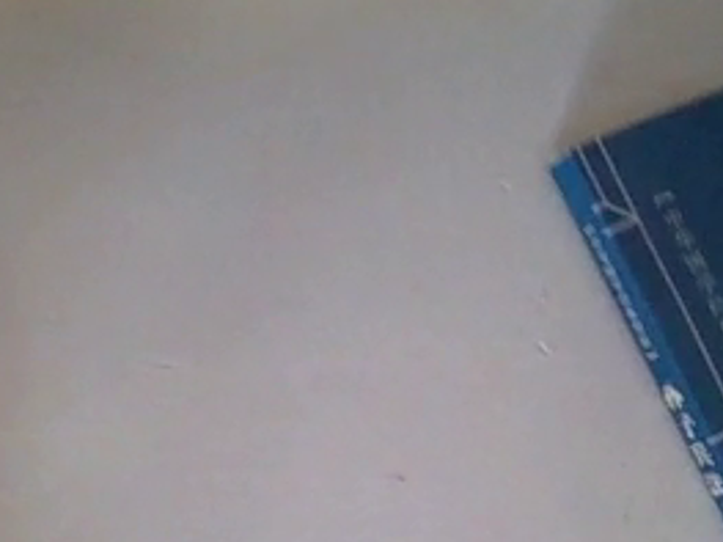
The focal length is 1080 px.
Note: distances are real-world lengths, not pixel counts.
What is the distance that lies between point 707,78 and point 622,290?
64 mm

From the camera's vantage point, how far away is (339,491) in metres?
0.203

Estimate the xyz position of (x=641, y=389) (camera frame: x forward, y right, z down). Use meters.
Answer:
(0.232, 0.060, 0.026)

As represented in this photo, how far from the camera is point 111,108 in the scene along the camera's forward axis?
0.213 meters

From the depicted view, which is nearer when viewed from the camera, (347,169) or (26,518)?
(26,518)

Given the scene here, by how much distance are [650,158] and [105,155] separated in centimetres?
11.6

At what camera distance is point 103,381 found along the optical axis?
0.195m

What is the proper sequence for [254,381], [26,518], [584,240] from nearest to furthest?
[26,518] → [254,381] → [584,240]

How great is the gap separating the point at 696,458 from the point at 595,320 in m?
0.036

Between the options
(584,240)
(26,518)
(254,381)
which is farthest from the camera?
(584,240)

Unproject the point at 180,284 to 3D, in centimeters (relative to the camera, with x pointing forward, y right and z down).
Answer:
(20.6, -3.4, 0.3)

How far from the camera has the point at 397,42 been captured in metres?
0.240

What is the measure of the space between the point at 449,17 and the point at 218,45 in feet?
0.175

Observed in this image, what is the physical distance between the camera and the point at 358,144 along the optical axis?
0.229 m

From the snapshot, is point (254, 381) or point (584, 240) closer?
point (254, 381)

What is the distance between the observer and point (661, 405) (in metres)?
0.232

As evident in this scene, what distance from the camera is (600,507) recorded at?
0.220 m

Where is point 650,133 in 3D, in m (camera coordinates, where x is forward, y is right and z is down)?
(0.244, 0.063, -0.029)

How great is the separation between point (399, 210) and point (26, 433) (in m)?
0.088

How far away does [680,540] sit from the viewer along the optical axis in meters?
0.223

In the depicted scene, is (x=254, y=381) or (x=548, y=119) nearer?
(x=254, y=381)

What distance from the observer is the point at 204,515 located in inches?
7.59
